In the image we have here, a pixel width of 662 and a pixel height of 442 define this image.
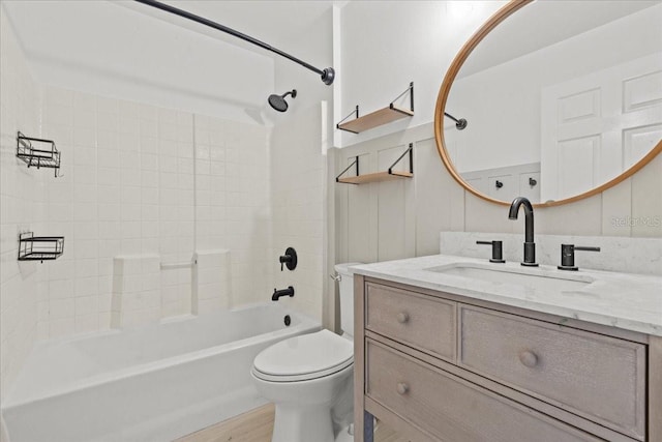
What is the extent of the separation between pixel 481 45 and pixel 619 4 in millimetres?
443

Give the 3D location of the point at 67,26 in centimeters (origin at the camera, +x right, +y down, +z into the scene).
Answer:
(-161, -119, 194)

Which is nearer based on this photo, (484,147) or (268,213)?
(484,147)

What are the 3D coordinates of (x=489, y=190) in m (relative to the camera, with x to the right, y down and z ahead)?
(0.65, -0.12, 1.30)

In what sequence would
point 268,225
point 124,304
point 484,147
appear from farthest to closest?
point 268,225 → point 124,304 → point 484,147

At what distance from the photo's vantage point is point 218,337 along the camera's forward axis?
2316 mm

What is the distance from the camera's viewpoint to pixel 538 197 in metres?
1.16

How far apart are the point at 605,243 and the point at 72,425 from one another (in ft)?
6.89

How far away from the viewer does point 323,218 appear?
2086 mm

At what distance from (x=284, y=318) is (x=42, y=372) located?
130 centimetres

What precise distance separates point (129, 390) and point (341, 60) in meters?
2.17

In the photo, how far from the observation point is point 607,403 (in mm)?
564

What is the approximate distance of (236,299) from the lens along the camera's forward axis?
2.49 meters

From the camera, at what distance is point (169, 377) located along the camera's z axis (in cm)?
150

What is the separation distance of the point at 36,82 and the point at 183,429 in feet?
6.70

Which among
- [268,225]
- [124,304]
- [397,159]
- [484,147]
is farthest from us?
[268,225]

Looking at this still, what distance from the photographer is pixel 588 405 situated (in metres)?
0.59

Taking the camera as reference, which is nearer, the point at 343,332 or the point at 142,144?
the point at 343,332

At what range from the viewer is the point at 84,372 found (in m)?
1.80

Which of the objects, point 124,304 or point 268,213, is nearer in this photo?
point 124,304

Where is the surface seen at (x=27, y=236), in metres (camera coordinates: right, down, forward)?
(-1.49, 0.08, 1.56)

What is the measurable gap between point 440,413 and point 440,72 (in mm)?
1409

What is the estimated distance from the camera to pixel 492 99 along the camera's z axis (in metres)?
1.31
